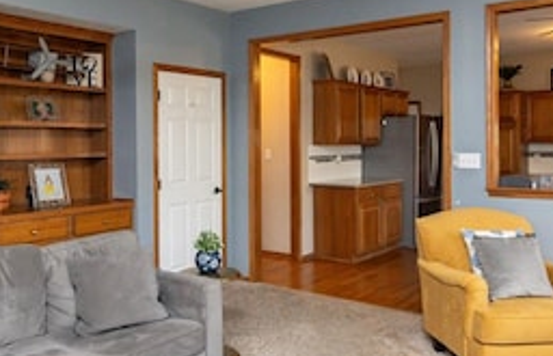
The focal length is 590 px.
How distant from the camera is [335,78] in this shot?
272 inches

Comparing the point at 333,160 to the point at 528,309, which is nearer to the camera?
the point at 528,309

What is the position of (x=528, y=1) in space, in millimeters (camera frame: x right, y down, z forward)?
(1745, -1229, 4069)

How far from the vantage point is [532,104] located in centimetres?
777

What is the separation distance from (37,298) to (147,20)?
9.79 ft

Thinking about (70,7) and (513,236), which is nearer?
(513,236)

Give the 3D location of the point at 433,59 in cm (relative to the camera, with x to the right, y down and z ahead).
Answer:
(224, -170, 840)

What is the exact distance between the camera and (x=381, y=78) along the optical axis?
25.2 feet

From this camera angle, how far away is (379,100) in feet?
24.2

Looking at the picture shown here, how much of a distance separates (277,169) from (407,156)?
5.55 feet

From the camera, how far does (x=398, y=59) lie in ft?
27.8

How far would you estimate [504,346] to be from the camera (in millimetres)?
3065

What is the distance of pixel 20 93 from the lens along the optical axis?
492 centimetres

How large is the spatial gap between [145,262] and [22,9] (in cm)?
230

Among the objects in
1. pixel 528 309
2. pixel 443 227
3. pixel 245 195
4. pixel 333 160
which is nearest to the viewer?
pixel 528 309

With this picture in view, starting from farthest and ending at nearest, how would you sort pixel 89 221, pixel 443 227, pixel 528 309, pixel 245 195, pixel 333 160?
pixel 333 160 > pixel 245 195 > pixel 89 221 > pixel 443 227 > pixel 528 309

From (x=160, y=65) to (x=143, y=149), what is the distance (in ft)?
2.51

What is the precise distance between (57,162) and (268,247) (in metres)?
2.82

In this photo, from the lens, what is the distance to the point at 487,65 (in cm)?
425

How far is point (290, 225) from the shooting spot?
683 centimetres

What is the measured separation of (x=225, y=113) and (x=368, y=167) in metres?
2.59

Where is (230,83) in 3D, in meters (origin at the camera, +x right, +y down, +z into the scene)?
(-0.47, -0.95, 5.84)

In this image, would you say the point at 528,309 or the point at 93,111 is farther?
the point at 93,111
